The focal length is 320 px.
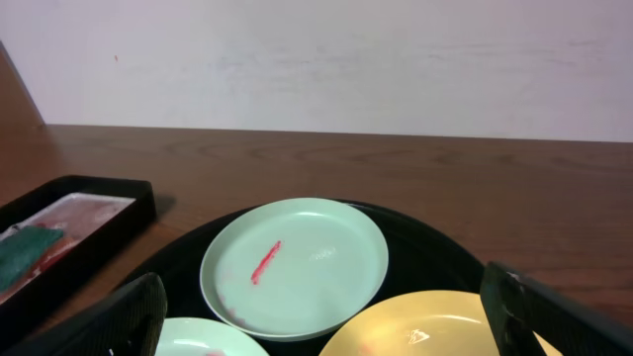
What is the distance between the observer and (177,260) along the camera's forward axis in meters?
0.351

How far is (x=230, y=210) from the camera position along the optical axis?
0.440 meters

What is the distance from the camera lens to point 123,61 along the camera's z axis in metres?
0.694

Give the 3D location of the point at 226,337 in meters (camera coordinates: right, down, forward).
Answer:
(-0.070, 0.129, 0.255)

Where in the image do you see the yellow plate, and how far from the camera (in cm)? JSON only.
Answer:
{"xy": [435, 331], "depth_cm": 24.8}

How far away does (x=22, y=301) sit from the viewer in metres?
0.287

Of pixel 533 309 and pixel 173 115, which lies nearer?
pixel 533 309

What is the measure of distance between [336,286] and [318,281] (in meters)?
0.018

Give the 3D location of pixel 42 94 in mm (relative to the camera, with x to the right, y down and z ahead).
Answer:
(-696, -211, 814)

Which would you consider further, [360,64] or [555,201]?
[360,64]

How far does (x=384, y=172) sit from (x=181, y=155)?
0.382 metres

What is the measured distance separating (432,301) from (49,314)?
0.358 metres

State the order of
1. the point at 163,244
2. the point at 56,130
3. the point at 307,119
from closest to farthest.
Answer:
the point at 163,244 → the point at 307,119 → the point at 56,130

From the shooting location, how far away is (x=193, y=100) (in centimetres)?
69.3

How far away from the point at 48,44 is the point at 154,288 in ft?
2.987

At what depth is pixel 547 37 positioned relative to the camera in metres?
0.488

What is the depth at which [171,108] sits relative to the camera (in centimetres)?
72.1

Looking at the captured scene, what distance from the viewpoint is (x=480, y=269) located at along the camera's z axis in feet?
0.984
